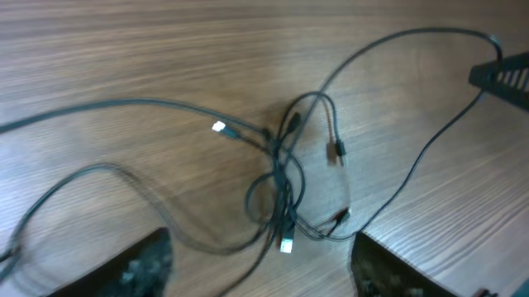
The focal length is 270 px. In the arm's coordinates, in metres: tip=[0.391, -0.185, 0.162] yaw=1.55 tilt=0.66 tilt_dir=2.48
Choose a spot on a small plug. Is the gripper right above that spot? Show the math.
Small plug: pixel (219, 127)
Going straight down, the gripper lands at: (186, 194)
Offset right in the image ≈ 0.031 m
Offset up in the image ≈ 0.066 m
Image right, in the arm's axes = (cos(yaw), sin(yaw)) = (cos(1.55), sin(1.55)) = (0.021, 1.000)
Image up, in the arm's axes = (-sin(yaw), cos(yaw)) = (-1.000, 0.021)
Move = offset right × image right + offset up × image up = 0.031 × (0.021, 1.000) + 0.066 × (-1.000, 0.021) = (-0.065, 0.032) m
Goal = tip + move = (0.391, -0.185) + (-0.065, 0.032) = (0.326, -0.153) m
Distance to move = √((-0.065)² + 0.032²) = 0.072 m
Lined up (within 0.02 m)? 0.072 ≥ 0.02, so no
